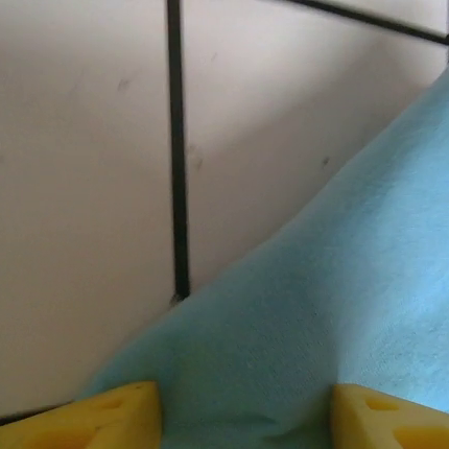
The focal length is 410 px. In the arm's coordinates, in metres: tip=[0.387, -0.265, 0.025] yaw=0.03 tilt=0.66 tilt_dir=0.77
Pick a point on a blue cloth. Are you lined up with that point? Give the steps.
Blue cloth: at (407, 272)
Going straight down, the gripper lands at: (244, 403)
Offset right in the picture ≈ 0.037 m
Offset up in the picture ≈ 0.029 m
Picture right, in the arm's axes = (cos(yaw), sin(yaw)) = (cos(0.03), sin(0.03)) = (1.000, 0.030)
Picture up, in the arm's axes = (-sin(yaw), cos(yaw)) = (-0.030, 1.000)
Move = offset right × picture right + offset up × picture up = 0.037 × (1.000, 0.030) + 0.029 × (-0.030, 1.000) = (0.036, 0.030) m
New position = tip + move = (0.387, -0.265) + (0.036, 0.030) = (0.423, -0.235) m
Distance to move = √(0.036² + 0.030²) = 0.047 m
Lined up (within 0.02 m)? 0.047 ≥ 0.02, so no
